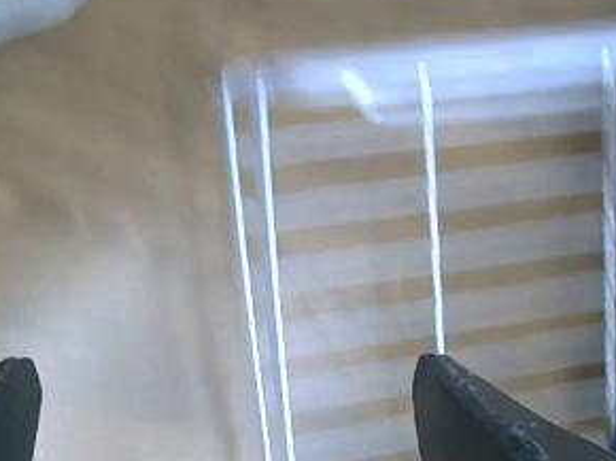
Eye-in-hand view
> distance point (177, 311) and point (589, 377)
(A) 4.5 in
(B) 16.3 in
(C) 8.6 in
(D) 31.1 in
(C)
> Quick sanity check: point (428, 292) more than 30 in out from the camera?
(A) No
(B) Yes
(A)
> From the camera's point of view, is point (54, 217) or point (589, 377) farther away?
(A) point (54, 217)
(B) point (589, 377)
(B)
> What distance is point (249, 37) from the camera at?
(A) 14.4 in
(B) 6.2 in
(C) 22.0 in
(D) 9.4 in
(A)
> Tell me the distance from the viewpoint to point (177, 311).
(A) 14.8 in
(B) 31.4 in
(A)
